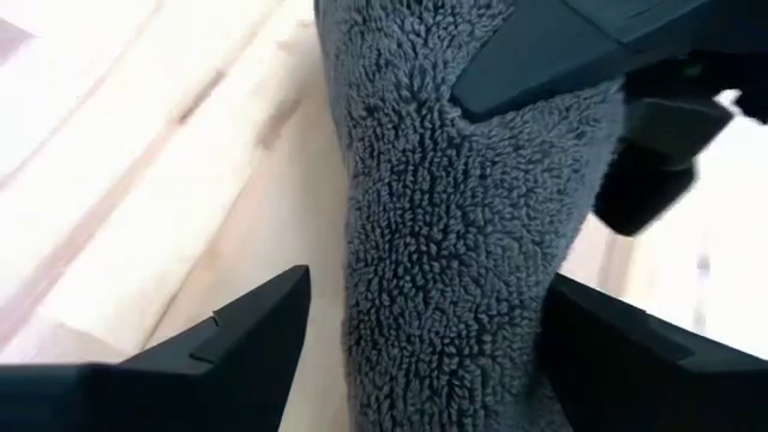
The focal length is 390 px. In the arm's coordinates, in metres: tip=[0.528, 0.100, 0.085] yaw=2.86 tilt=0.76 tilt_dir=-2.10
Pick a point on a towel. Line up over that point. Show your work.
Towel: pixel (468, 241)
Where the gripper would land: (421, 284)
Error right in the image ≈ -0.002 m
Error up in the image ≈ 0.002 m
Image right, in the arm's axes = (cos(yaw), sin(yaw)) = (cos(2.86), sin(2.86)) = (-0.961, 0.278)
Image up, in the arm's axes = (-sin(yaw), cos(yaw)) = (-0.278, -0.961)
Move = error right × image right + error up × image up = -0.002 × (-0.961, 0.278) + 0.002 × (-0.278, -0.961) = (0.001, -0.002) m
Target = tip + move = (0.528, 0.100) + (0.001, -0.002) = (0.529, 0.098) m
Distance to move = √(0.001² + (-0.002)²) = 0.002 m
Lined up before moving (within 0.02 m)? 0.002 < 0.02, so yes
